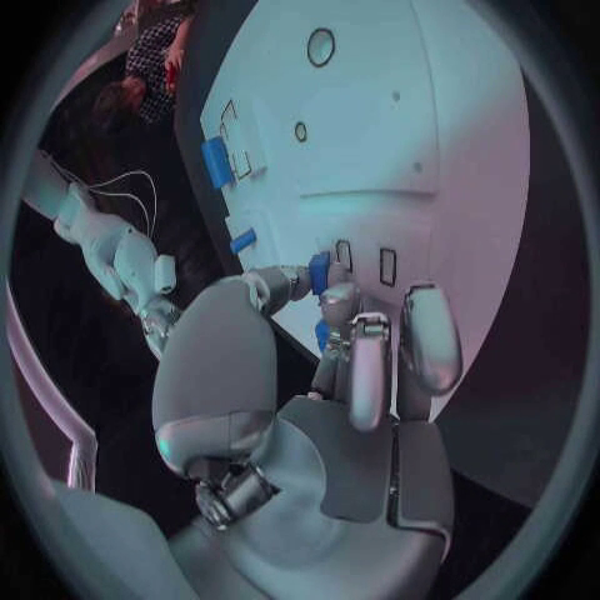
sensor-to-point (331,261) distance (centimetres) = 14.7
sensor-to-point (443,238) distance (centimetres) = 7.8
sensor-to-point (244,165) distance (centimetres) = 14.9
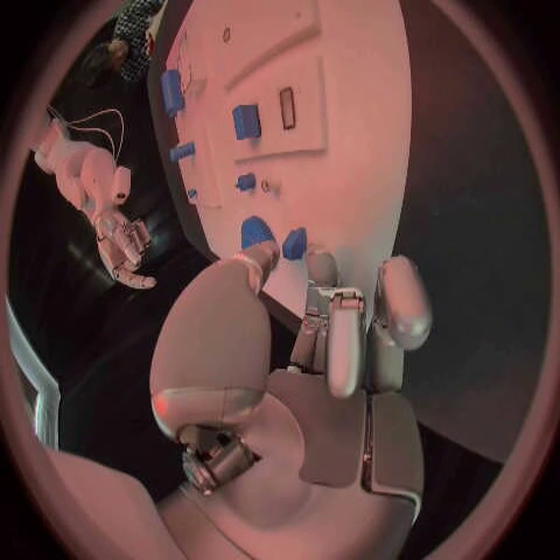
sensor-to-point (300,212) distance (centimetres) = 13.9
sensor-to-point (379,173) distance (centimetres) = 8.1
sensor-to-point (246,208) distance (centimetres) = 18.8
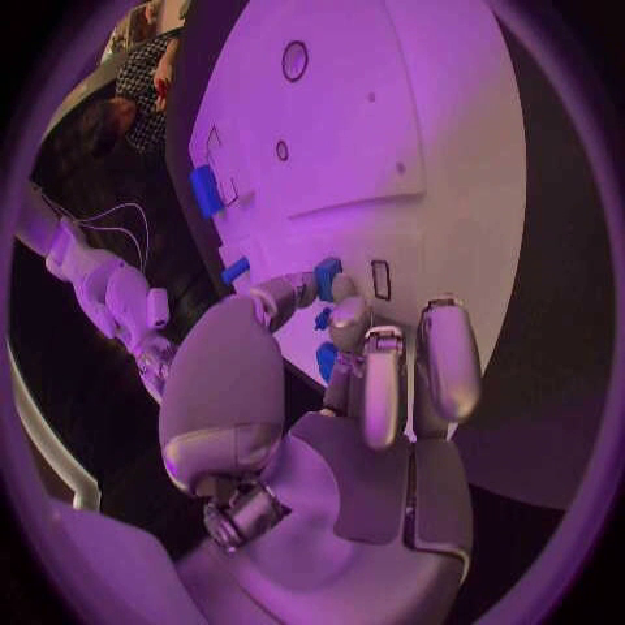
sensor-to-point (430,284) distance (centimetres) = 9.3
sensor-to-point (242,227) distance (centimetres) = 20.3
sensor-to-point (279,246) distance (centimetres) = 16.9
